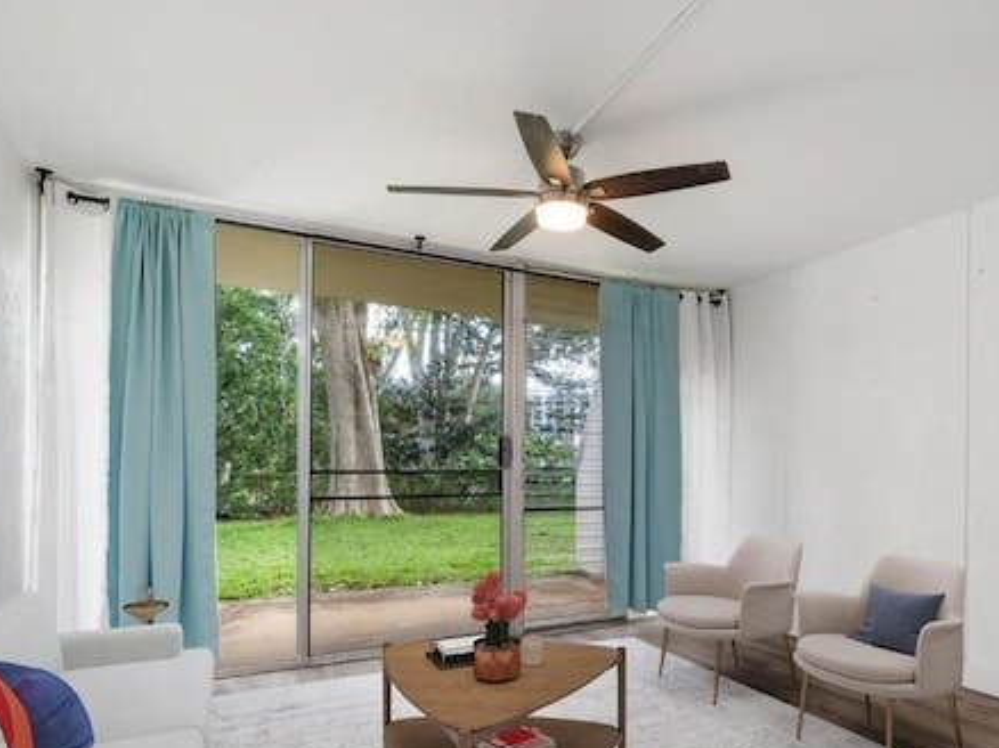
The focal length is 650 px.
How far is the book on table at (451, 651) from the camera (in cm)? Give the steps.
Edge pixels: (429, 652), (477, 644)
Real size ~ 19.3 cm
Size in pixels = sqrt((477 - 429)**2 + (652 - 644)**2) = 49 px
Depth = focal length * real size / size in pixels = 650 * 19.3 / 49 = 256.0 cm
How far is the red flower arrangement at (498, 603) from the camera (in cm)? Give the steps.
Edge pixels: (496, 571), (497, 646)
Real size ~ 28.0 cm
Size in pixels = sqrt((497 - 496)**2 + (646 - 571)**2) = 75 px
Depth = focal length * real size / size in pixels = 650 * 28.0 / 75 = 242.7 cm
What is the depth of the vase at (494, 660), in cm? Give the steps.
Edge pixels: (473, 663), (521, 663)
Real size ~ 17.1 cm
Size in pixels = 521 - 473 = 48 px
Depth = focal length * real size / size in pixels = 650 * 17.1 / 48 = 231.6 cm
